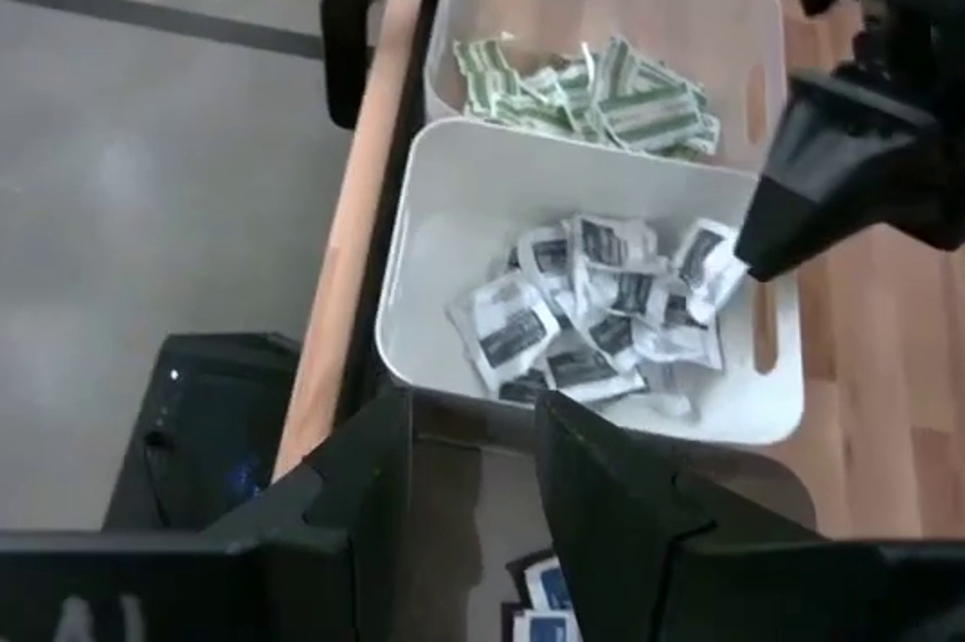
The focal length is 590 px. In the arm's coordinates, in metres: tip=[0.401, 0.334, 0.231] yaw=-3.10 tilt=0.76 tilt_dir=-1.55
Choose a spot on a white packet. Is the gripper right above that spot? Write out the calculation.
White packet: pixel (505, 321)
Where the gripper would land: (443, 522)
Gap right in the picture: about 0.034 m
Gap up in the picture: about 0.105 m
Picture right, in the arm's axes = (cos(yaw), sin(yaw)) = (cos(-3.10), sin(-3.10)) = (-0.999, -0.042)
Picture up, in the arm's axes = (-sin(yaw), cos(yaw)) = (0.042, -0.999)
Move = gap right * picture right + gap up * picture up = 0.034 * (-0.999, -0.042) + 0.105 * (0.042, -0.999) = (-0.030, -0.106) m
New position = tip + move = (0.401, 0.334) + (-0.030, -0.106) = (0.371, 0.228) m
Distance to move = sqrt((-0.030)^2 + (-0.106)^2) = 0.110 m
Lined up (within 0.02 m)? 0.110 >= 0.02, so no
